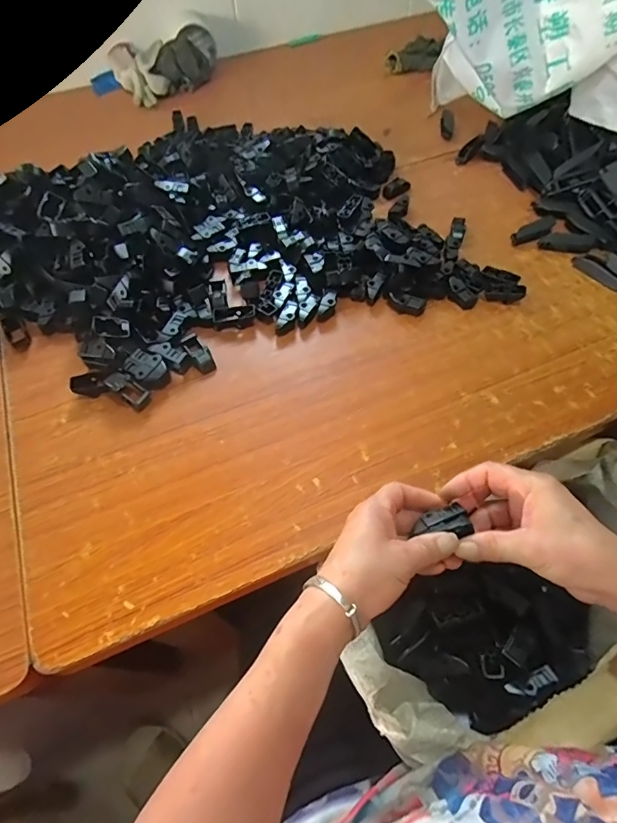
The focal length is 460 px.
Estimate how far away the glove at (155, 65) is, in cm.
85.1
